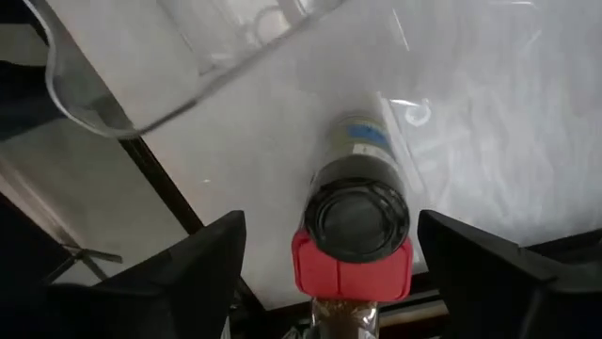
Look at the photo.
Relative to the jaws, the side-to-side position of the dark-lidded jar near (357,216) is 11 mm to the right.
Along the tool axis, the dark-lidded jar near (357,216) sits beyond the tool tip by 17 mm.
